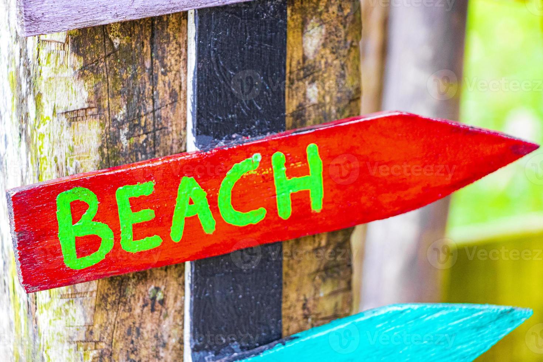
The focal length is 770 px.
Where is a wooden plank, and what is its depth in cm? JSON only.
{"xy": [255, 173], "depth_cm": 70.8}
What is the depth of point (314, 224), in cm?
74.4
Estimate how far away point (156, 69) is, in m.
0.709
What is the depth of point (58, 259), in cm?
66.5
